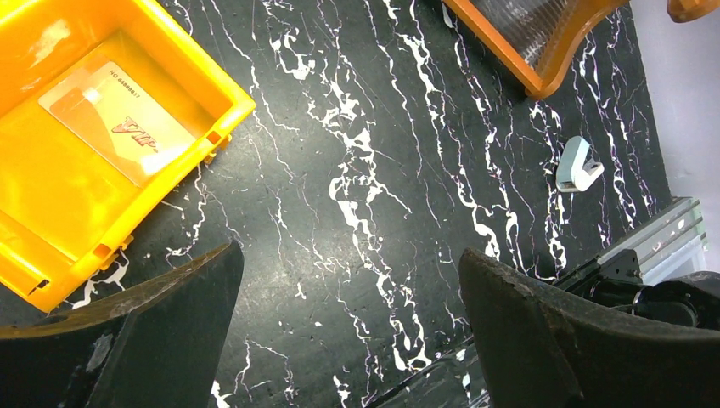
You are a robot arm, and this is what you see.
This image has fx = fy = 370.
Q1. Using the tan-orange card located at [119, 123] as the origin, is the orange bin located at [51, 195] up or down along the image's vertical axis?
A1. down

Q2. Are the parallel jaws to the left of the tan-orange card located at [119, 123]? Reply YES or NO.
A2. NO

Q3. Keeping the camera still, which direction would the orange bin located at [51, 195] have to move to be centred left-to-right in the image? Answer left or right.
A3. right

